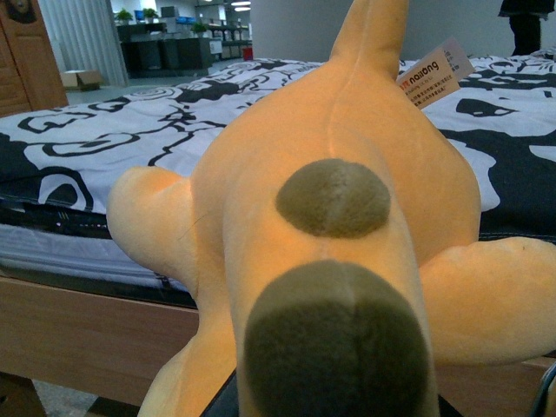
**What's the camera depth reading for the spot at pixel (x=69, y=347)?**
39.3 cm.

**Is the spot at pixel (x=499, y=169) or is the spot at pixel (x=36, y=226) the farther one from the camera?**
The spot at pixel (x=36, y=226) is the more distant one.

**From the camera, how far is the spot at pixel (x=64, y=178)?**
The camera is 33.8 cm from the spot at pixel (x=64, y=178).

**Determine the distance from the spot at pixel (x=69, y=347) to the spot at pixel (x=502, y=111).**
roughly 63.4 cm

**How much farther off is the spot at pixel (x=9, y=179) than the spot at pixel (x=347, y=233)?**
28.1 cm farther.

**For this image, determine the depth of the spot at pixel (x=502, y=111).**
The camera is 47.9 cm from the spot at pixel (x=502, y=111).

